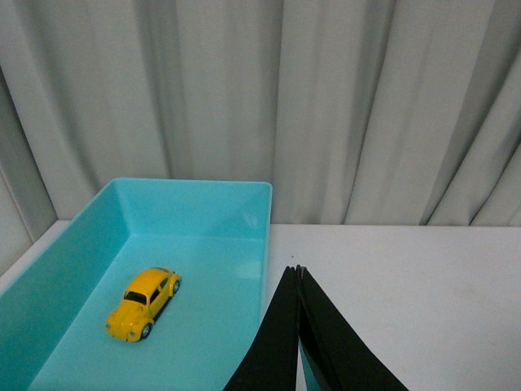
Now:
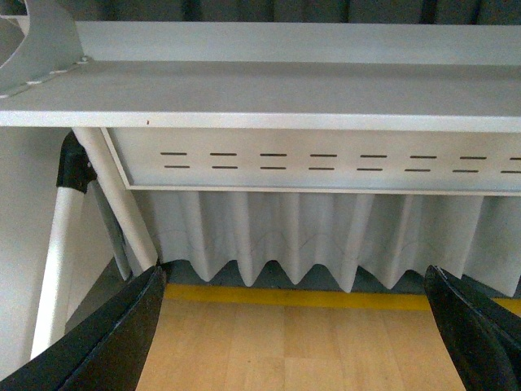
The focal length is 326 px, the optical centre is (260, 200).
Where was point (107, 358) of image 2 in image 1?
on the gripper
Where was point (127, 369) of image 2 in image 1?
on the gripper
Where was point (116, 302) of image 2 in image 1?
on the gripper
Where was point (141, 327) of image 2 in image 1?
on the gripper
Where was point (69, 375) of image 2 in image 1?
on the gripper
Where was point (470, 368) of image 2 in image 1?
on the gripper
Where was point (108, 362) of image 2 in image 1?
on the gripper
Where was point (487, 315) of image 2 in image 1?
on the gripper
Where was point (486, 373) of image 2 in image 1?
on the gripper
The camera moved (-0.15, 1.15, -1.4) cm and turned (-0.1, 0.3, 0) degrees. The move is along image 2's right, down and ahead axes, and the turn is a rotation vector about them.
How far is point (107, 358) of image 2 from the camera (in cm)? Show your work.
Match in image 1: it moves with the camera, so can't triangulate
Depth by eye ≈ 7.1 cm
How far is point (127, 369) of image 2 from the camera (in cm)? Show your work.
Match in image 1: it moves with the camera, so can't triangulate
Depth by eye ≈ 8.0 cm
